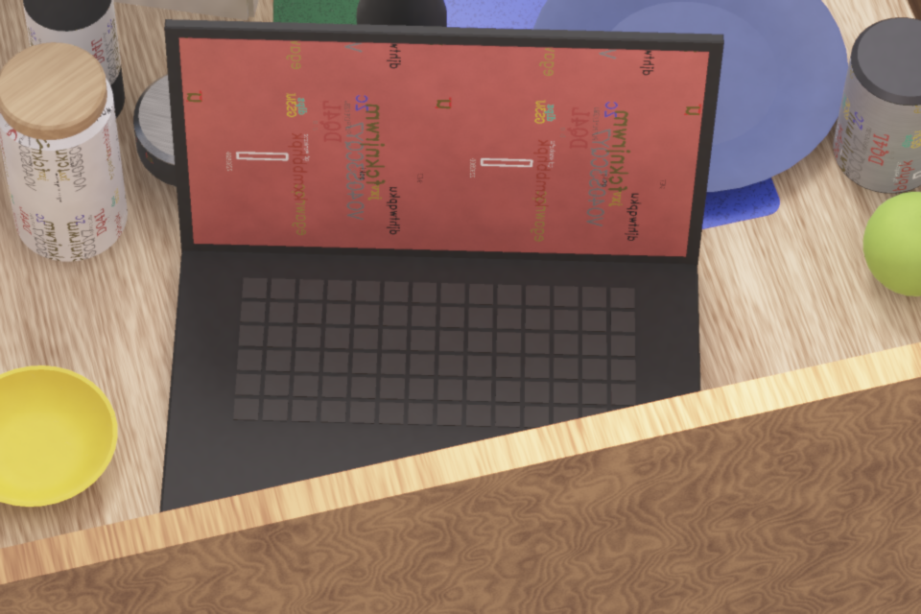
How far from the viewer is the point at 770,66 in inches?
87.38

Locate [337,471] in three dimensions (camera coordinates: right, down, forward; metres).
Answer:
(-0.080, 0.106, 2.025)

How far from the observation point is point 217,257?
211.4 centimetres

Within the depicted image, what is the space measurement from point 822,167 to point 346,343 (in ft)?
1.192

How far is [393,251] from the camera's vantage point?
2113 millimetres

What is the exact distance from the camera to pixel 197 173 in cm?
205.6

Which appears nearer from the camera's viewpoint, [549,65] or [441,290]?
[549,65]

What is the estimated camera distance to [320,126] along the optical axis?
6.623ft

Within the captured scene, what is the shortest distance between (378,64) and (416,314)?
0.647 ft

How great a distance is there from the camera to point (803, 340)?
2.100 m

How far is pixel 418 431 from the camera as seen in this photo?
204.2cm

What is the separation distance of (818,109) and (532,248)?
238mm

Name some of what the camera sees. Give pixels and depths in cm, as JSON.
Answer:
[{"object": "laptop", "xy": [425, 239], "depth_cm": 210.2}, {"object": "jar", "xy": [61, 152], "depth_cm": 201.3}]

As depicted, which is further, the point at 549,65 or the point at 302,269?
the point at 302,269

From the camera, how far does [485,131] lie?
2.020m

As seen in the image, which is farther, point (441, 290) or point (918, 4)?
point (918, 4)

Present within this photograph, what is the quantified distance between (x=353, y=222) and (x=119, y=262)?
166mm

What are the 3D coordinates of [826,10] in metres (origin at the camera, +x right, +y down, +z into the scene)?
(0.261, -0.212, 2.231)
